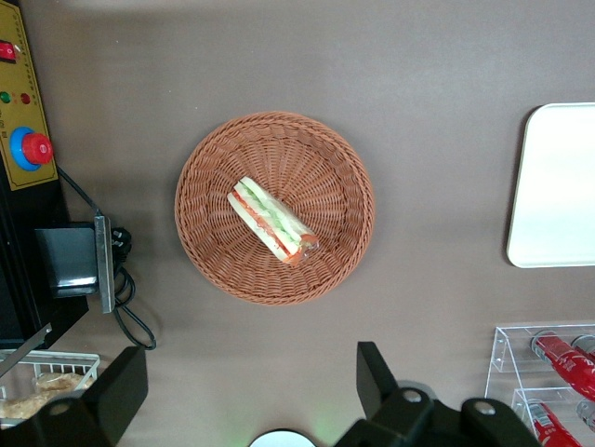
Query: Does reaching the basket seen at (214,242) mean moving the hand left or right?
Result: left
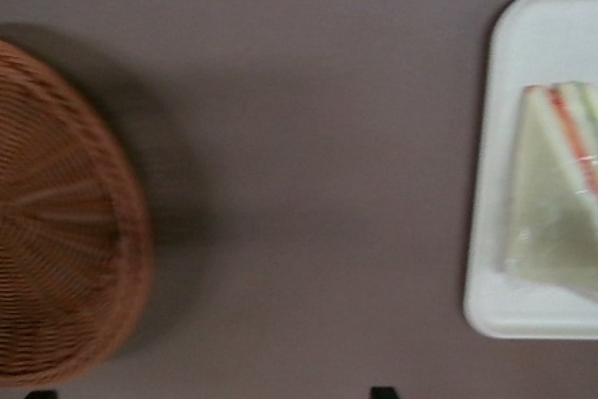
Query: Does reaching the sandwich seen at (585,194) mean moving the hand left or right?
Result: right
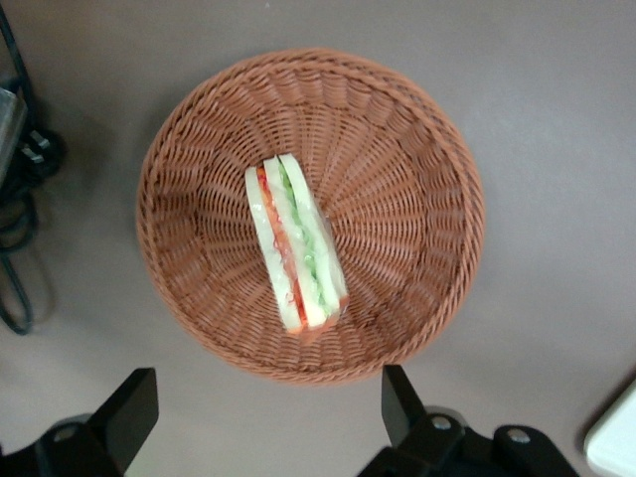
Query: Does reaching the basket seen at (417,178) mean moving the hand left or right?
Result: right
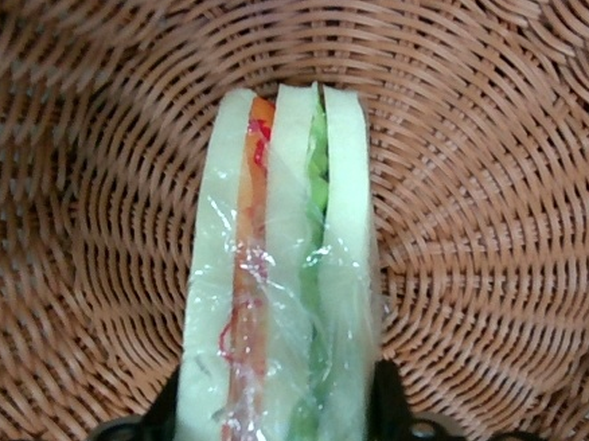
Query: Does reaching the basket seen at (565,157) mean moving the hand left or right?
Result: right
